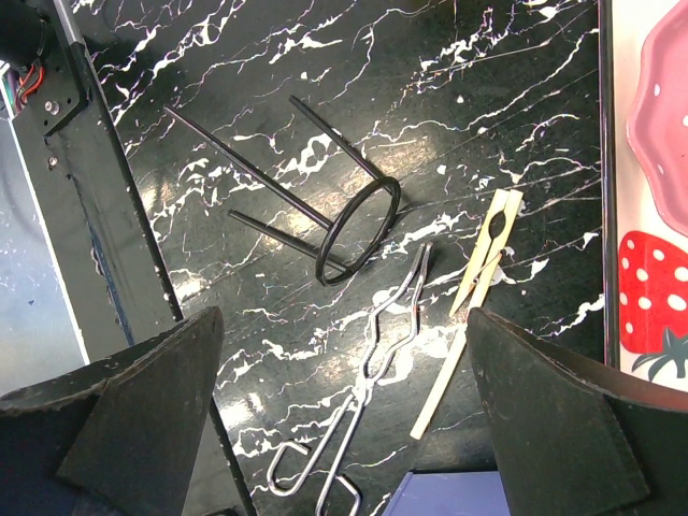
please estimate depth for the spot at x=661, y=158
It's about 231 mm away.
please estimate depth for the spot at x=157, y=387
It's about 98 mm away.
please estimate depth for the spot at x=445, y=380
It's about 284 mm away.
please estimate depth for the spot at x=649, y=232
It's about 242 mm away.
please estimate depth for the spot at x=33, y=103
It's about 446 mm away.
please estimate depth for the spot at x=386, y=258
It's about 308 mm away.
